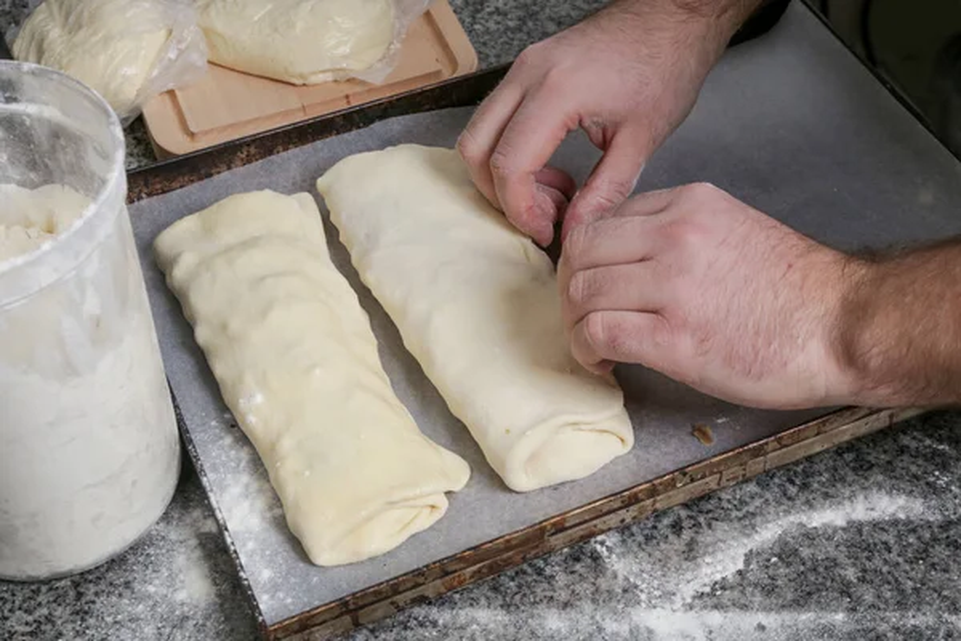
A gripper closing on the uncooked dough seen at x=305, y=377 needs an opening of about 9.0cm.
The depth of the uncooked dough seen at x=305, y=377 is 106.4cm.
